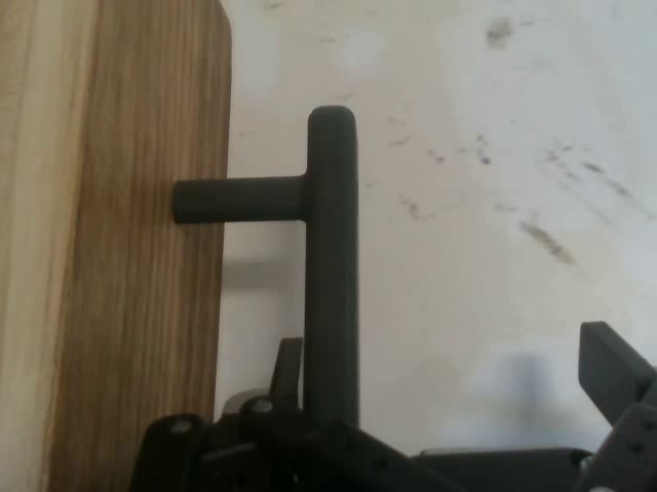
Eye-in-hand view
Which one is deeper in the image, the point at [342, 115] or the point at [263, 86]? the point at [263, 86]
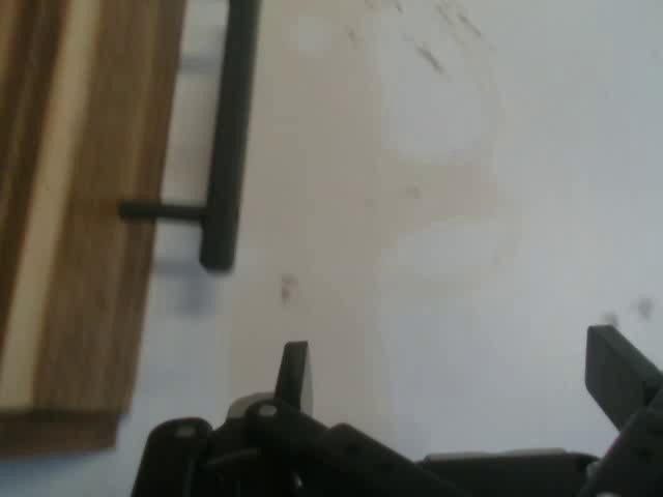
Which one is deeper in the image, the handle located at [230, 136] or the point at [404, 213]? the point at [404, 213]
